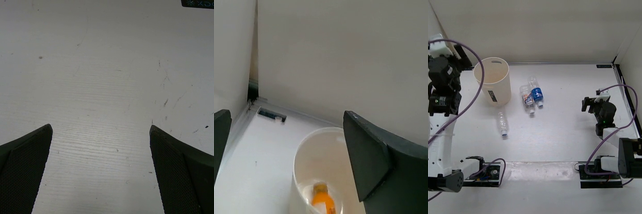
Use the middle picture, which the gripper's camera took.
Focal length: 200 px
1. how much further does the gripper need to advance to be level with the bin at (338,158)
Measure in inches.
4.5 in forward.
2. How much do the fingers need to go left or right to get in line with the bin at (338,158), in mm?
Close to 120 mm right.
